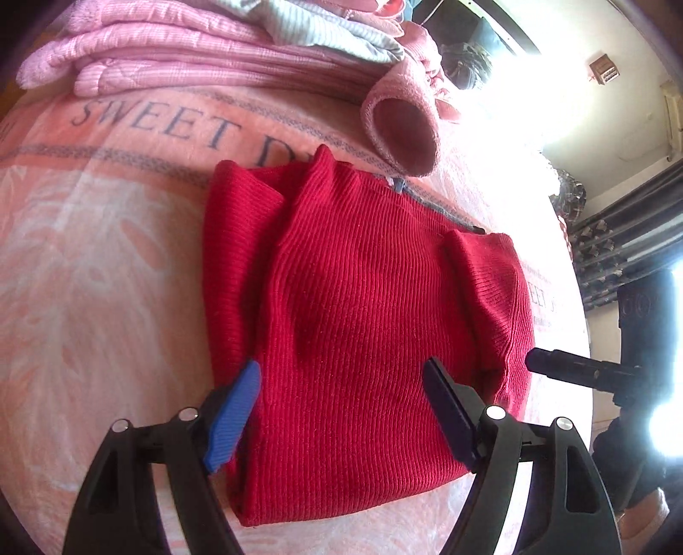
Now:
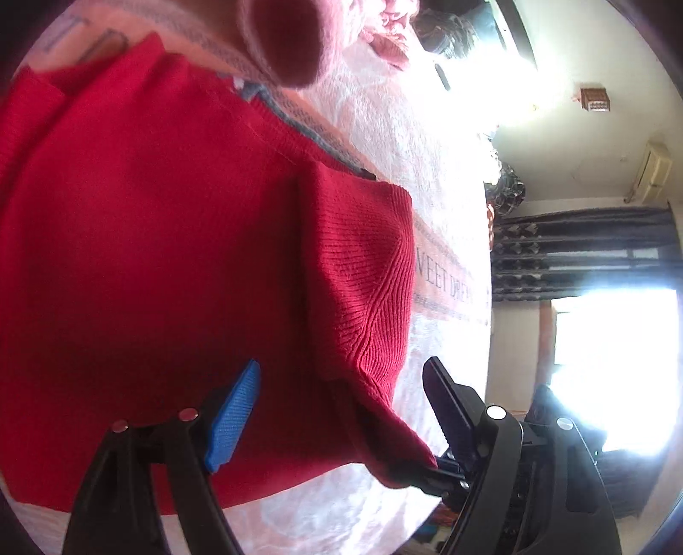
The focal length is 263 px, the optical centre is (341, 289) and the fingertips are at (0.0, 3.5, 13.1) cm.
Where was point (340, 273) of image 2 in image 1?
[489, 303]
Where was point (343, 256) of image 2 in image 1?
[488, 292]
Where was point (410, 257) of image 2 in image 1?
[525, 283]
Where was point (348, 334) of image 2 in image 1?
[500, 340]
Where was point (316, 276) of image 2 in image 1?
[478, 309]
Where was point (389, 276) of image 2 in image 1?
[516, 300]
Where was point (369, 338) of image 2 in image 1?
[512, 341]
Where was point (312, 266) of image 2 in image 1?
[473, 303]
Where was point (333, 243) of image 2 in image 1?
[482, 285]
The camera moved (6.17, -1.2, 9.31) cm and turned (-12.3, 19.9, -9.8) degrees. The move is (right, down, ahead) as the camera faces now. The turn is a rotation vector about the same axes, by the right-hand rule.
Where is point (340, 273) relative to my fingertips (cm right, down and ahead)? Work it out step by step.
Match in image 1: (489, 303)
Lens distortion: too large to triangulate
Estimated depth ≈ 16.4 cm
Right of the camera = (x − centre x) × depth ÷ focal length = (340 − 341) × 16.4 ÷ 263 = -0.1 cm
Down from the camera = (y − centre y) × depth ÷ focal length = (273 − 289) × 16.4 ÷ 263 = -1.0 cm
From the fingertips = (right, down, depth) − fingertips = (-0.1, -1.0, 16.4) − (0.0, 3.5, 13.1) = (-0.1, -4.5, 3.3) cm
Would closing now pinch that exact spot? no
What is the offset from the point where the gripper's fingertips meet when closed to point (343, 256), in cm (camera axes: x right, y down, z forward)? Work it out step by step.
Match in image 1: (488, 292)
Lens distortion: too large to triangulate
Estimated depth ≈ 17.0 cm
Right of the camera = (x − centre x) × depth ÷ focal length = (343 − 341) × 17.0 ÷ 263 = 0.1 cm
Down from the camera = (y − centre y) × depth ÷ focal length = (256 − 289) × 17.0 ÷ 263 = -2.1 cm
From the fingertips = (right, down, depth) − fingertips = (0.1, -2.1, 17.0) − (0.0, 3.5, 13.1) = (0.1, -5.6, 3.9) cm
Would closing now pinch that exact spot? no
